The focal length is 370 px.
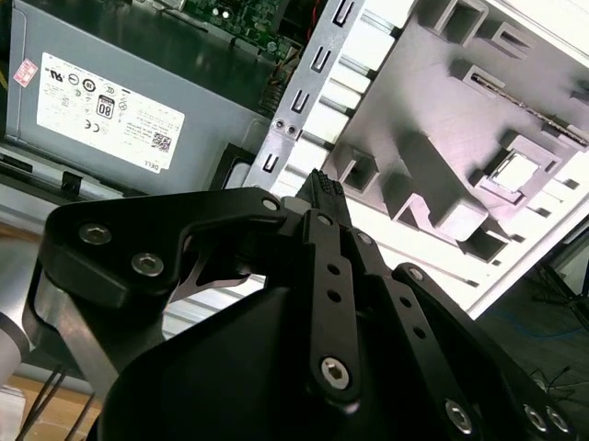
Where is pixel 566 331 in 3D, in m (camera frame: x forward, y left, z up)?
(1.700, -1.288, -0.534)

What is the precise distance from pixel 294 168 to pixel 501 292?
322 mm

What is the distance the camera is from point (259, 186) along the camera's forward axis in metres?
0.210

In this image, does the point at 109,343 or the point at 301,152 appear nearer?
the point at 109,343

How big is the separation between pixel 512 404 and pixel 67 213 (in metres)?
0.104

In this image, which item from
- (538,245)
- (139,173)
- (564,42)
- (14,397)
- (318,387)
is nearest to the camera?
(318,387)

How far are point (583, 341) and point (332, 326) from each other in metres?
2.238

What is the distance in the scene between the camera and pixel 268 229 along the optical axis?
0.374ft

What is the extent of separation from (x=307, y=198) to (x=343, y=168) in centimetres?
20.3

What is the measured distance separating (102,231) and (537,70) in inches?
15.03

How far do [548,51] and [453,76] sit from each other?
0.265 ft

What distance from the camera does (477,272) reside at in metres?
0.458

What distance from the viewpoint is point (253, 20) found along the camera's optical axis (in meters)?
0.302

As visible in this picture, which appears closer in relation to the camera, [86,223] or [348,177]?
[86,223]

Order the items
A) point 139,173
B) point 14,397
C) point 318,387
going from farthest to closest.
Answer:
1. point 14,397
2. point 139,173
3. point 318,387

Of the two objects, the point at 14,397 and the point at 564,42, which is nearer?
the point at 564,42

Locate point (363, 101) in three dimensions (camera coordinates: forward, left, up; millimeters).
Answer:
(345, -67, 111)

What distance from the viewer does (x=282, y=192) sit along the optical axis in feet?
1.335

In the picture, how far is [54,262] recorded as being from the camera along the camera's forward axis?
0.072 m

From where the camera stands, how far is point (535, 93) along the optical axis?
13.12 inches

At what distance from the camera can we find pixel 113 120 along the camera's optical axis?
0.206m

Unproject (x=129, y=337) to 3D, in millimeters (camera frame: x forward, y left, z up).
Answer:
(72, 33, -24)

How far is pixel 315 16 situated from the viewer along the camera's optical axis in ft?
0.557
